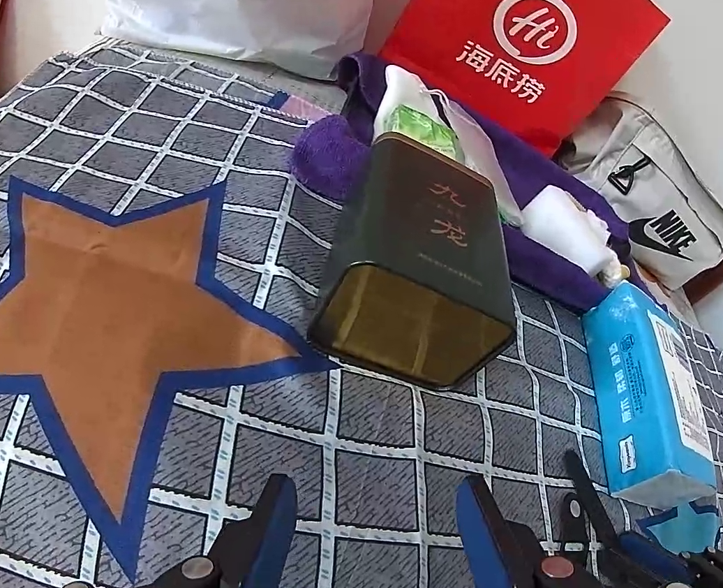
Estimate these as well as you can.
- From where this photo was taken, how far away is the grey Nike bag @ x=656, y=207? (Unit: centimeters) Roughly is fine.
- 45 cm
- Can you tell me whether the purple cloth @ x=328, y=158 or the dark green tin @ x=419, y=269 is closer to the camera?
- The dark green tin
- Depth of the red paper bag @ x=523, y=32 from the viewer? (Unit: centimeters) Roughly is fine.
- 35 cm
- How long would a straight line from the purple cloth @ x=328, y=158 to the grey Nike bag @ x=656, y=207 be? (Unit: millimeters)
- 444 mm
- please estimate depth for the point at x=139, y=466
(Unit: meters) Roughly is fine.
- 0.13 m
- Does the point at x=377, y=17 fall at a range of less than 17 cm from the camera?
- No
